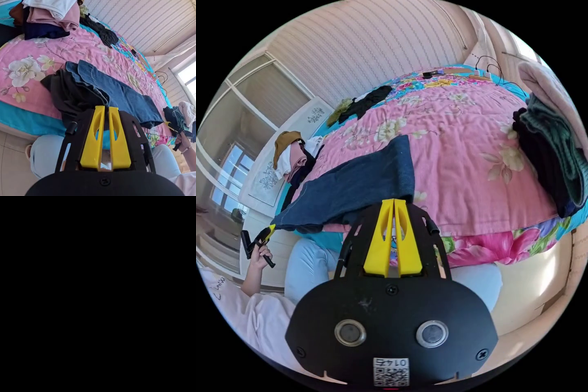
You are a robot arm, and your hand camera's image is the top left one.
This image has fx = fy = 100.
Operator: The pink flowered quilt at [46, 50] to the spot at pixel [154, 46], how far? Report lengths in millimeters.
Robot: Close to 2730 millimeters.
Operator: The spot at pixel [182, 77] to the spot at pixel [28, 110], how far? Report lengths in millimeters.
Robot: Close to 3062 millimeters.
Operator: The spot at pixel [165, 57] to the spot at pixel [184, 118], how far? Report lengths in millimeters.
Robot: Close to 2134 millimeters.
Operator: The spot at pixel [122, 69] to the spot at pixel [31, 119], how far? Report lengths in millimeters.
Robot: Close to 803 millimeters.
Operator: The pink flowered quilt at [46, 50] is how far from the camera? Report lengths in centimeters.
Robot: The camera is 40.9 centimeters from the pink flowered quilt at [46, 50].
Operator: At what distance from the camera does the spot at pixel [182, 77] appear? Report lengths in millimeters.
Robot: Close to 1951 millimeters.
